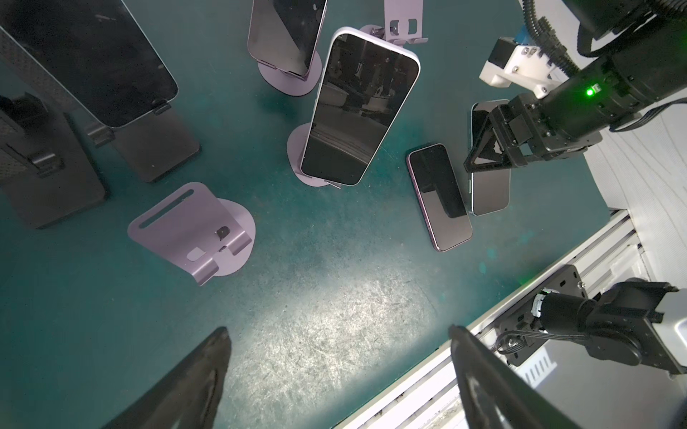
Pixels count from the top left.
Query: Pushed sideways the long way to the frame's border, which border does the dark phone at (84, 38) hit, left or right?
Result: right
Query: Is the claim 'the pale-edged phone at (284, 29) is nearer the camera than the dark phone at (84, 38)' true?
Result: no
